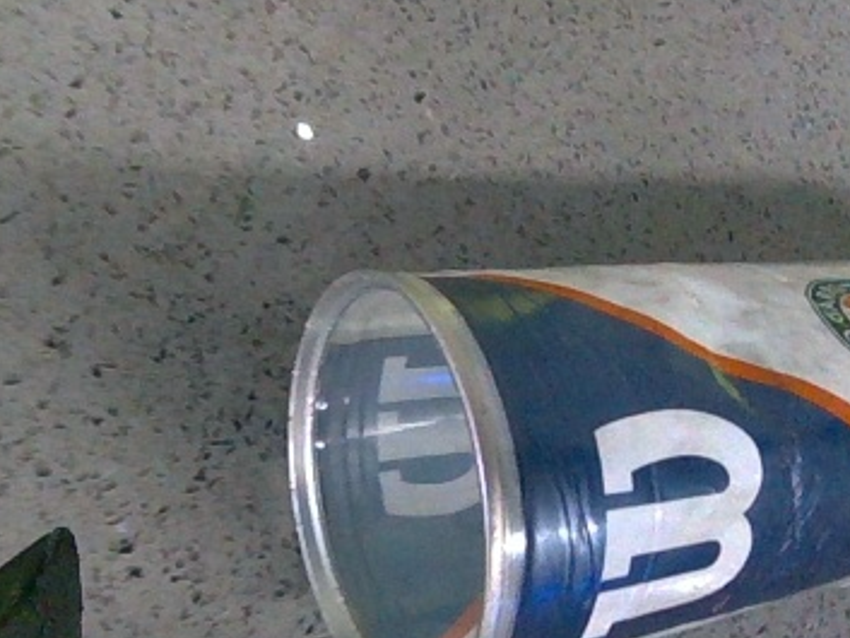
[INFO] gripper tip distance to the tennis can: 3.9 centimeters
